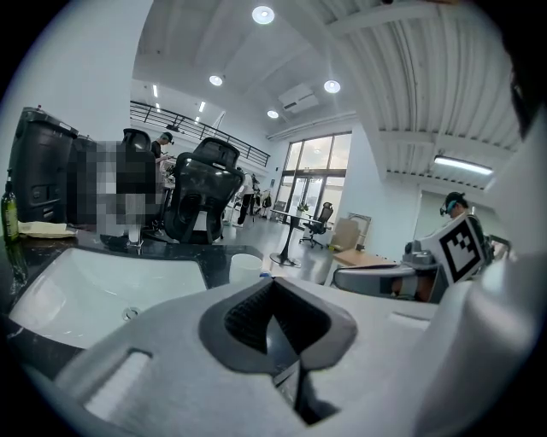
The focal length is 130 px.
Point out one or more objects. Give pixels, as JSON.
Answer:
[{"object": "mug", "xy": [247, 266]}]

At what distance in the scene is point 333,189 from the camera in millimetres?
4380

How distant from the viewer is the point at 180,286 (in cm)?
25.1

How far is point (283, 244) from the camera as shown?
8.930 ft

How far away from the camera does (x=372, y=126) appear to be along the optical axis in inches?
57.07

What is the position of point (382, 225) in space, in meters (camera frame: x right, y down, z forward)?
(3.050, 0.263, 2.987)

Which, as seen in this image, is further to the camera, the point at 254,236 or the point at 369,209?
the point at 369,209

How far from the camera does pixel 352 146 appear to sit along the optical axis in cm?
374.1

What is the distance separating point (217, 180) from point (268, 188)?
516.3cm

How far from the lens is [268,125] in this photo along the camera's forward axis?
5439mm

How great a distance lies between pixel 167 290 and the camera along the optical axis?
22.4 cm

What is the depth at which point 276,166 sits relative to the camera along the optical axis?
5800mm

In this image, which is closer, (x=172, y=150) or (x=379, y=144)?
(x=379, y=144)

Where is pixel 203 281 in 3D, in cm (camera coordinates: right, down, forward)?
(-18.4, 17.1, 29.5)

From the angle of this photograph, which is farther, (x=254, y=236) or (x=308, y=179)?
(x=308, y=179)

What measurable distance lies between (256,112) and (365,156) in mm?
4883

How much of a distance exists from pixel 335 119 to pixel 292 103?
1.658m

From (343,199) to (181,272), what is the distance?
4382mm
